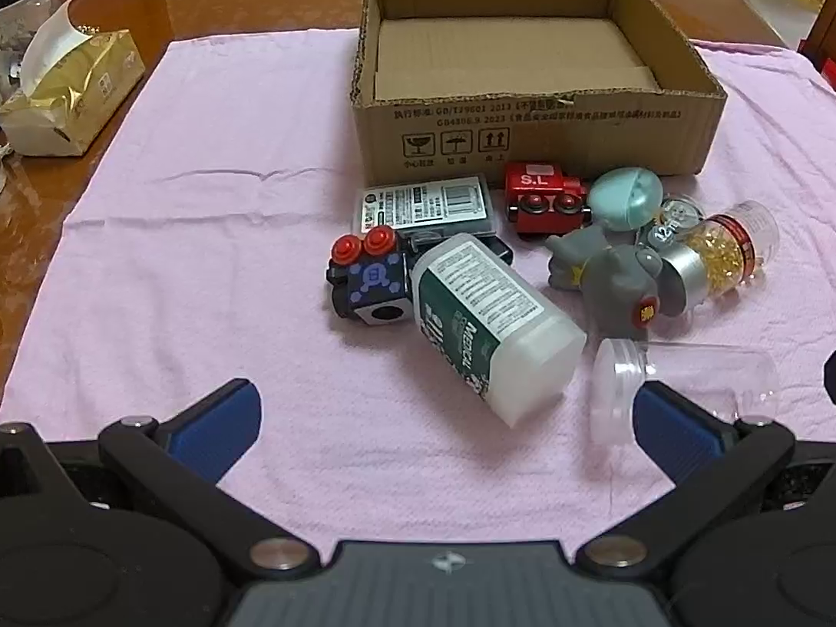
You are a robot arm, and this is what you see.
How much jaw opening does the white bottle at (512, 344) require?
Somewhere near 54 mm.
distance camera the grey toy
The camera is 279 mm from the grey toy.
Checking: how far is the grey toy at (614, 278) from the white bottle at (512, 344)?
roughly 72 mm
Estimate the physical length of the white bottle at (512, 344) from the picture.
That's around 94 mm.
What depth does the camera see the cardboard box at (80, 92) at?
Estimated at 408 mm.
